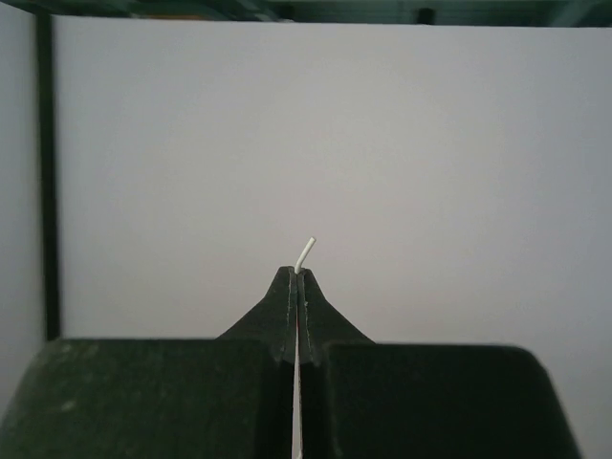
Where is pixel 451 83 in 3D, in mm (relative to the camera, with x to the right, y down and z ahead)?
(247, -230, 583)

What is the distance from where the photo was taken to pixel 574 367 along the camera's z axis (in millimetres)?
574

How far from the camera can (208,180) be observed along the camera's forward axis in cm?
74.7

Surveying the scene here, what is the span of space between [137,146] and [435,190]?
0.61 meters

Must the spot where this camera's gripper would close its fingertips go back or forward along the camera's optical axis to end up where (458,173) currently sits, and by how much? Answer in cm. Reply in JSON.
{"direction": "forward", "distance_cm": 44.5}

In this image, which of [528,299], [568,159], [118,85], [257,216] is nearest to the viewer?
[568,159]

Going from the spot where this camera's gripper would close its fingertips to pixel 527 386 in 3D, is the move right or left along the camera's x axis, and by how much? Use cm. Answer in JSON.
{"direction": "right", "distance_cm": 2.5}

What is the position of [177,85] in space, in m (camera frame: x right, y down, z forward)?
(-0.237, -0.284, 0.740)

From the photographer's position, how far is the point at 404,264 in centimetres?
63.9

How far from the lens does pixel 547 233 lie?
0.56 metres

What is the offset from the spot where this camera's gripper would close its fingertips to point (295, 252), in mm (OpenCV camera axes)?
(1, 28, 558)

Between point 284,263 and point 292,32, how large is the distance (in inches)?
16.43

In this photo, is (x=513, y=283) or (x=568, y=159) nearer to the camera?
(x=568, y=159)

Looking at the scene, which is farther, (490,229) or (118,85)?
(118,85)

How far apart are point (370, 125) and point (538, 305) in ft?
1.32

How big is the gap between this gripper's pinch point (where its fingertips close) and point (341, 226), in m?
0.53

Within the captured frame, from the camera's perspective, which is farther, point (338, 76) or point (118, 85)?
point (118, 85)

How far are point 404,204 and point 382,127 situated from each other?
0.13m

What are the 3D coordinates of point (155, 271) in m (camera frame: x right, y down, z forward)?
(-0.314, 0.094, 0.829)

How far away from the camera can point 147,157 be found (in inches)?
31.04

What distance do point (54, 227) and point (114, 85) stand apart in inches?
14.71

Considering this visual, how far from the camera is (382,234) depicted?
0.64 m

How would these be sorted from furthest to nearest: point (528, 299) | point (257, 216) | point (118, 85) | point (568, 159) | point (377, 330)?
point (118, 85) > point (257, 216) > point (377, 330) > point (528, 299) > point (568, 159)

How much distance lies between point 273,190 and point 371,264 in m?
0.23

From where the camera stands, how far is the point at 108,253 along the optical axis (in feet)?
2.83

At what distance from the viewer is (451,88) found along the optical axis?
0.58 meters

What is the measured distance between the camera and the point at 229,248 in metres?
0.76
